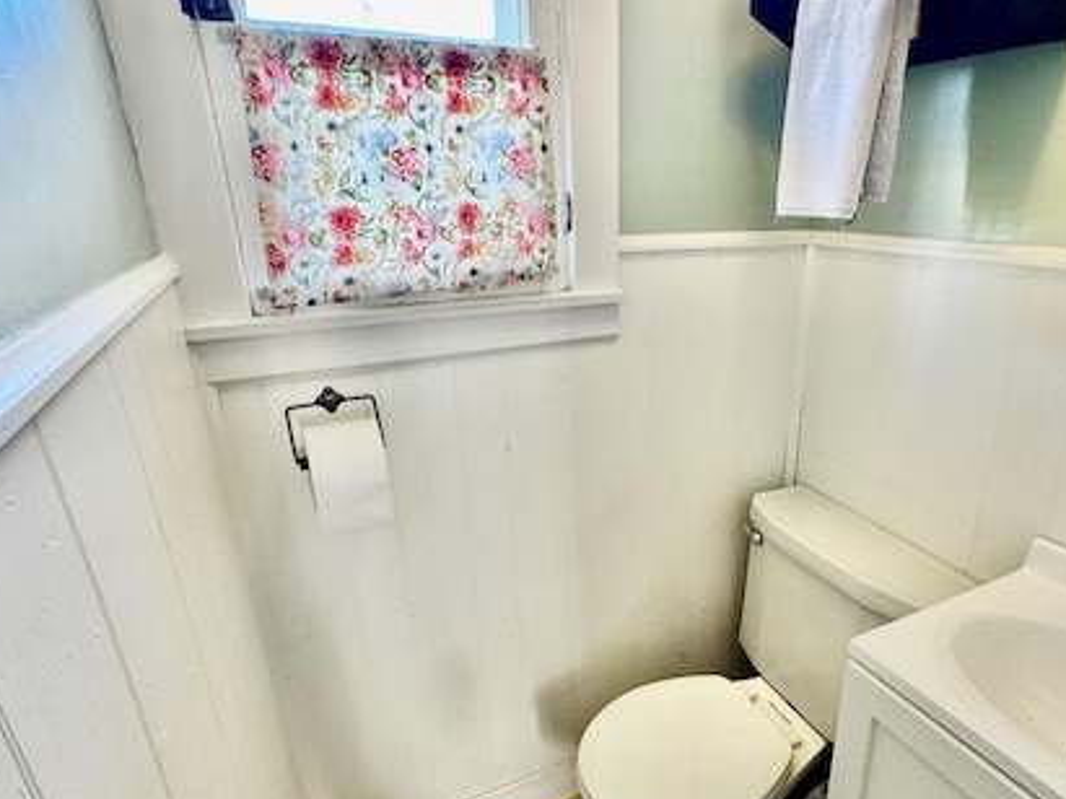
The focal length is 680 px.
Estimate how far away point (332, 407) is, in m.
1.145
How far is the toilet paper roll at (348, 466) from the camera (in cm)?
111.6
